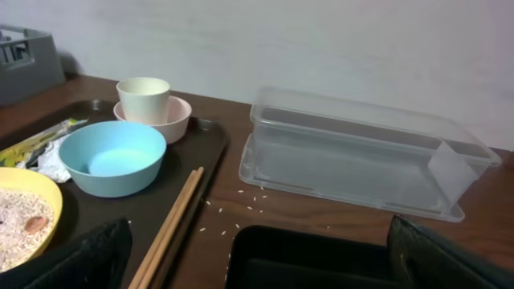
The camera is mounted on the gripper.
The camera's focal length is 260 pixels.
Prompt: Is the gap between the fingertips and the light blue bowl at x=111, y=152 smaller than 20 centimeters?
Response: No.

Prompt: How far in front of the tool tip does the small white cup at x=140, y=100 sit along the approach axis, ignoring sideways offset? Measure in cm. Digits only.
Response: 28.6

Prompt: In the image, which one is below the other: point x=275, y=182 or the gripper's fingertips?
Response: The gripper's fingertips.

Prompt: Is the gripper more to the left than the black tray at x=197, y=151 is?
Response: No.

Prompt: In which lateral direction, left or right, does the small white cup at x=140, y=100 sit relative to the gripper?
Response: left

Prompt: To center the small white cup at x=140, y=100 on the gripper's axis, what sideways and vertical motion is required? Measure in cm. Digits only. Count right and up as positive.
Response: -16.4, -2.6

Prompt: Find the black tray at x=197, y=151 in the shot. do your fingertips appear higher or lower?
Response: Lower.

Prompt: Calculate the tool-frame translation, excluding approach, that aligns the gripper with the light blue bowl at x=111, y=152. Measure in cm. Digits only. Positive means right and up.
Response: -20.0, -9.0

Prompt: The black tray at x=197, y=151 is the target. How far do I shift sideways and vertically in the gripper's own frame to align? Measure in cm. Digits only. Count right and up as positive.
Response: -9.4, -11.4

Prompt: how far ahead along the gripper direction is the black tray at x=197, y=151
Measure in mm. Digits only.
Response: 303

